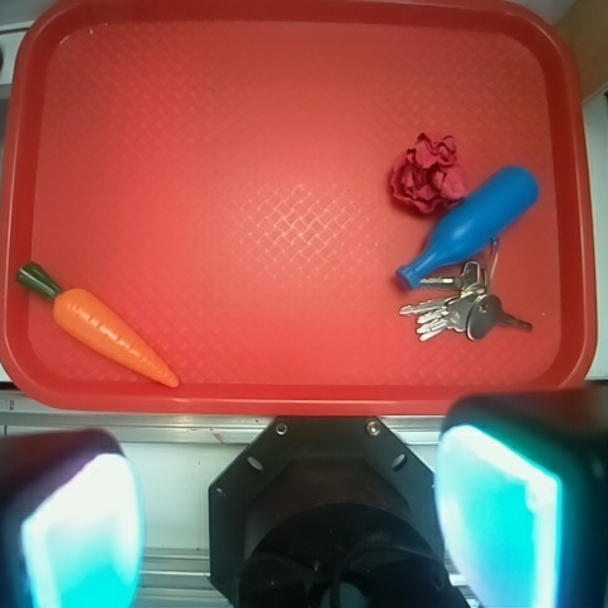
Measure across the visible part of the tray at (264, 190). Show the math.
Actual size ≈ 41.0 cm
Edge pixels: (0, 207), (588, 207)
Size in pixels = 588 − 0 = 588 px
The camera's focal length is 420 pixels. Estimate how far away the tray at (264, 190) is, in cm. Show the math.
Distance = focal length × actual size / size in pixels = 420 × 41.0 / 588 = 29.3 cm
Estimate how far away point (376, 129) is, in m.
0.30
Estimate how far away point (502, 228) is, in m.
0.27
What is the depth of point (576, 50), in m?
0.29
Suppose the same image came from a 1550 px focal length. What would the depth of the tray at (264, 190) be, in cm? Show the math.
Distance = focal length × actual size / size in pixels = 1550 × 41.0 / 588 = 108.1 cm
